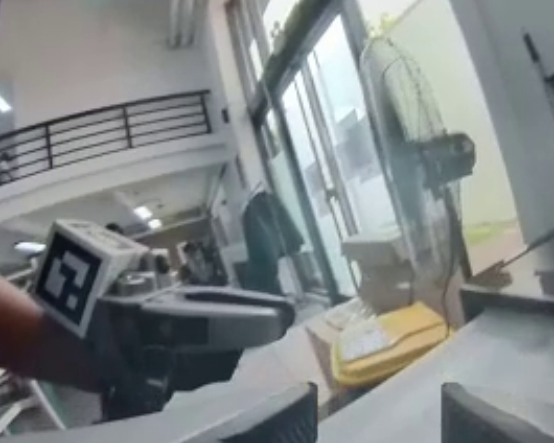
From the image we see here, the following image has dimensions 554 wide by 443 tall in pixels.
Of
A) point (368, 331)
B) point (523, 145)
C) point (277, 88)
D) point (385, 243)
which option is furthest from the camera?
point (277, 88)

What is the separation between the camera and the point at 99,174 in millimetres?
5001

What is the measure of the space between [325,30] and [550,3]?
206.2 centimetres

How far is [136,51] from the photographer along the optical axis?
5.16 m

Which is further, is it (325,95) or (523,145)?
(325,95)

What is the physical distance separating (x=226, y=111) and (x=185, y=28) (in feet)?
6.51

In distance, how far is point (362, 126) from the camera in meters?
2.17

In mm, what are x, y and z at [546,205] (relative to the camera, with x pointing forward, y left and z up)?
(733, -809, 54)

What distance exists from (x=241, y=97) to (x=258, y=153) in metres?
0.87

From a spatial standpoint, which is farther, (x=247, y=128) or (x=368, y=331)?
(x=247, y=128)

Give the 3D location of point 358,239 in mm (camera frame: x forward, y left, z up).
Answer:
(1603, -417, -93)

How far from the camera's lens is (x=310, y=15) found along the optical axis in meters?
2.35

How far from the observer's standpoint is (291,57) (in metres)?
2.86

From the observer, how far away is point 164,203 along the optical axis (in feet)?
18.70

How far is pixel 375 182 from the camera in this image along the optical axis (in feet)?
7.24

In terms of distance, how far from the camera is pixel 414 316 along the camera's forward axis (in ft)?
3.43

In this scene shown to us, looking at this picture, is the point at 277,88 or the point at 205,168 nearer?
the point at 277,88

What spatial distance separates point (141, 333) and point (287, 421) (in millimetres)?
183

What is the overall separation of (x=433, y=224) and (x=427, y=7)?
1262mm

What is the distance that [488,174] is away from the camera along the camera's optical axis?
1.22m

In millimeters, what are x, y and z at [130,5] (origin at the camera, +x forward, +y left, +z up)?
(4999, 2751, 3681)

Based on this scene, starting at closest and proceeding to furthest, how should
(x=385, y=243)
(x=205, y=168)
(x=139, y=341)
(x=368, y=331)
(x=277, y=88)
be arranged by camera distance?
(x=139, y=341) → (x=368, y=331) → (x=385, y=243) → (x=277, y=88) → (x=205, y=168)

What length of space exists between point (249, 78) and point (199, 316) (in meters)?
4.57
